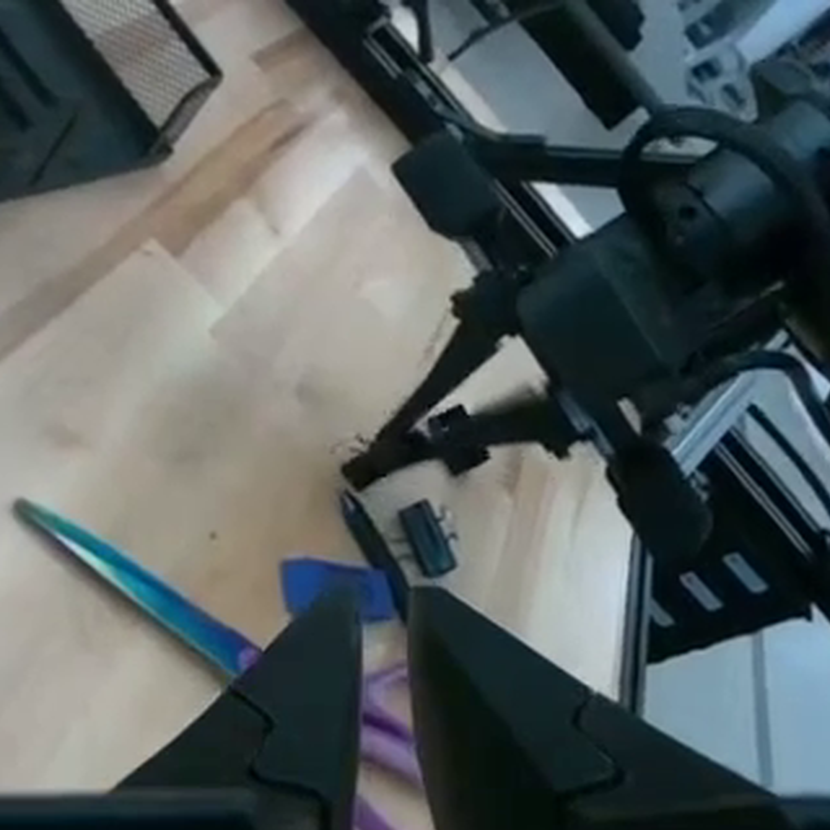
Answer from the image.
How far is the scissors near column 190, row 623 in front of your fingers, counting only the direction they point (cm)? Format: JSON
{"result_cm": 14.5}
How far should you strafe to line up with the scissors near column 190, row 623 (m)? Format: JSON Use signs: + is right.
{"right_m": -0.050}
